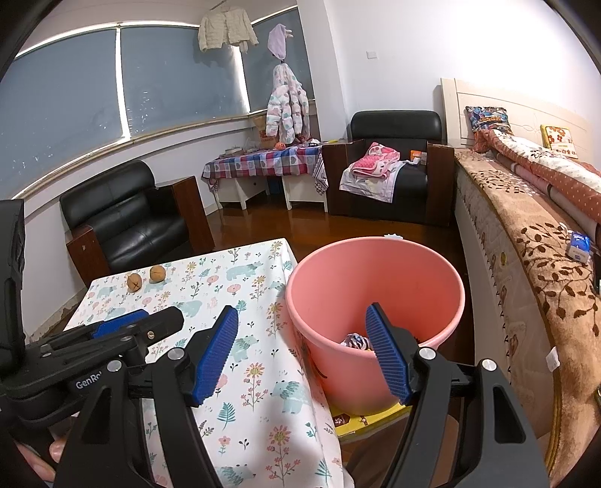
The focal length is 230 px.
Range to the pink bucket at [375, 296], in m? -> Somewhere near 0.390 m.
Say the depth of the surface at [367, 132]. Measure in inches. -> Approximately 69.2 in.
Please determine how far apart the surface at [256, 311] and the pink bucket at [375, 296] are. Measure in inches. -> About 8.3 in, straight-line.
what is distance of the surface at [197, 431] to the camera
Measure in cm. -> 4.4 cm or so.
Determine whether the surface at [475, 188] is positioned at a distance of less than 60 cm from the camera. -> no
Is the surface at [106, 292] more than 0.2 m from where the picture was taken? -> yes
